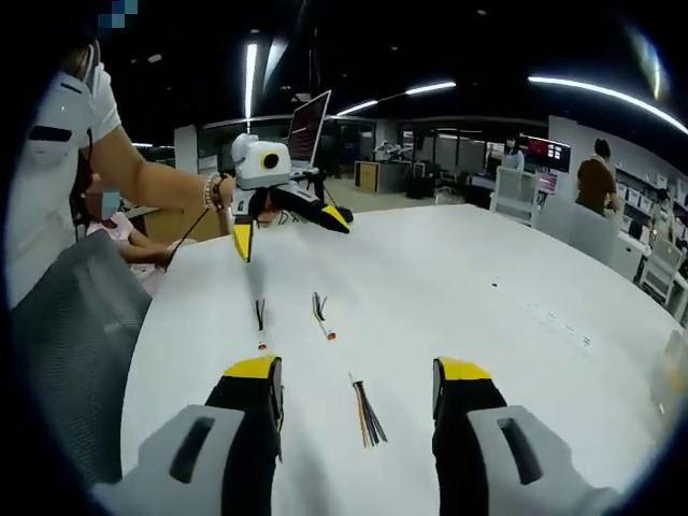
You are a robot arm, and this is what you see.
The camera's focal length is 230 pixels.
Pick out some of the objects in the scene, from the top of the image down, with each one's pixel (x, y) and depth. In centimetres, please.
- computer monitor: [307, 120], 62.9 cm
- computer monitor: [492, 162], 396.1 cm
- wooden cabinet: [366, 173], 497.7 cm
- beaded bracelet: [209, 185], 30.2 cm
- white chair: [514, 197], 176.3 cm
- black wire bundle: [318, 302], 32.4 cm
- black wire bundle: [372, 431], 15.5 cm

